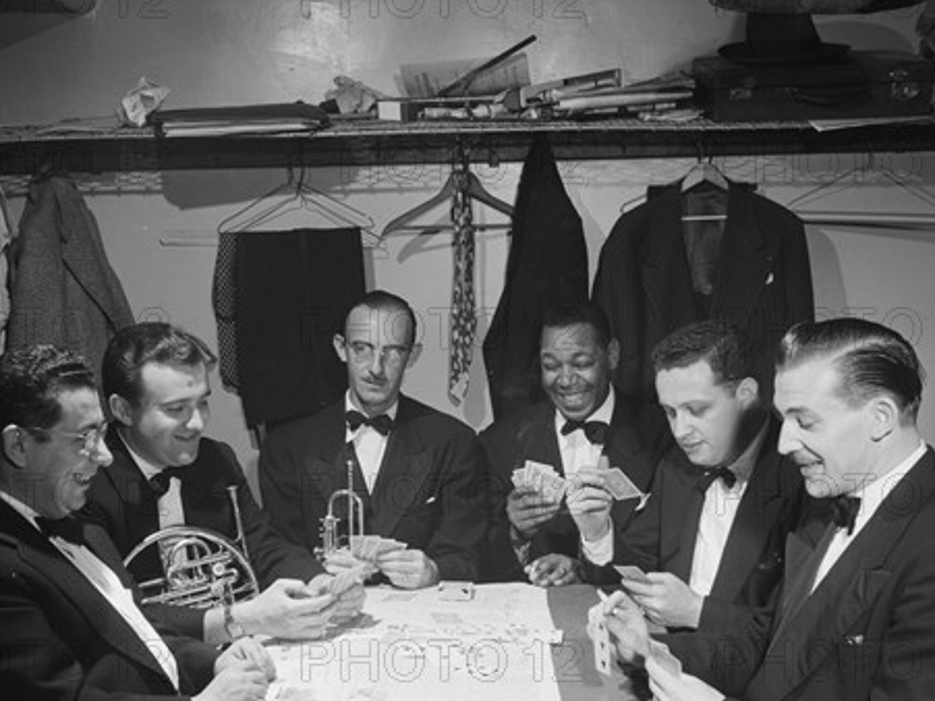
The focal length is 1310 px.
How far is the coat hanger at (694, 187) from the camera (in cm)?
515.4
